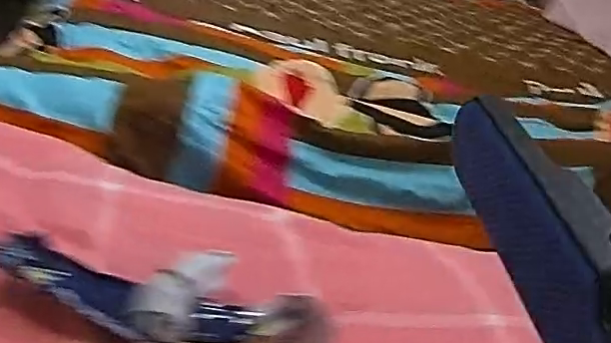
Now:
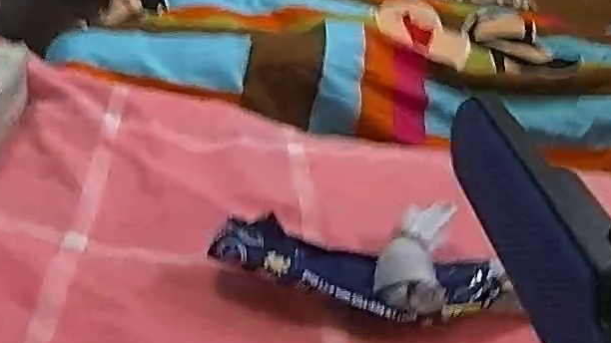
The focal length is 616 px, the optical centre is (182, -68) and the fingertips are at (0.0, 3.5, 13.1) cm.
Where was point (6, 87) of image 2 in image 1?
out of view
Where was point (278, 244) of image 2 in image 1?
[49, 261]
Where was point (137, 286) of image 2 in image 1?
out of view
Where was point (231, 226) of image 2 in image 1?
[11, 241]
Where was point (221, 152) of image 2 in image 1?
[40, 182]
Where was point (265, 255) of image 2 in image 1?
[31, 268]
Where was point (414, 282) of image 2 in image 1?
[159, 314]
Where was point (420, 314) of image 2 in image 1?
out of view
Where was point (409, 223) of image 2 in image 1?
[182, 264]
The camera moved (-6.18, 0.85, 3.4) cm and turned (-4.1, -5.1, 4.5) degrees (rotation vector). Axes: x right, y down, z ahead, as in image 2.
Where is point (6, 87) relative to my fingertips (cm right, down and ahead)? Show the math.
Match in image 1: out of view, so can't triangulate
Depth by eye ~ 30.6 cm
Right of the camera ~ -9.2 cm
Down from the camera ~ 8.1 cm
Offset = (right, down, depth) - fingertips = (-9.2, 8.1, 30.6) - (0.0, 3.5, 13.1) = (-9.2, 4.6, 17.5) cm
Is that point where the fingertips would close? no
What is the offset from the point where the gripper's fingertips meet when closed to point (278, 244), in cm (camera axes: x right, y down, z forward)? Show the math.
Match in image 1: (49, 261)
Lens distortion: too large to triangulate
Depth by eye ~ 20.8 cm
Right of the camera ~ 3.6 cm
Down from the camera ~ 11.8 cm
Offset = (right, down, depth) - fingertips = (3.6, 11.8, 20.8) - (0.0, 3.5, 13.1) = (3.6, 8.3, 7.7) cm
Is that point where the fingertips would close? no
